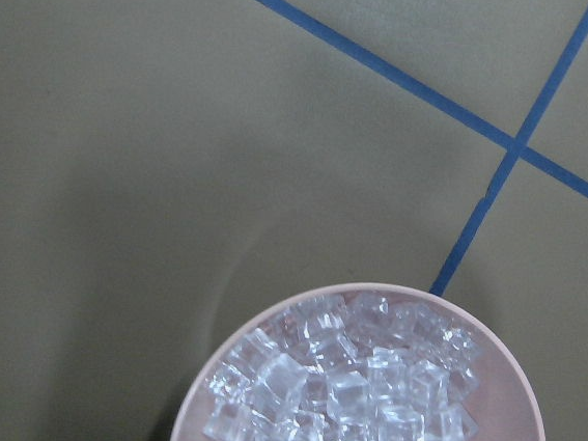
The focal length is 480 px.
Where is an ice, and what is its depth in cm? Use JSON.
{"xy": [348, 387], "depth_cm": 28.2}
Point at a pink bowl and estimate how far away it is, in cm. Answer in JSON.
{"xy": [502, 405], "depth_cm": 28.2}
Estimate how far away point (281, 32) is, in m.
0.34
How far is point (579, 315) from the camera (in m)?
0.36
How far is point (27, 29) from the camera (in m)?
0.32
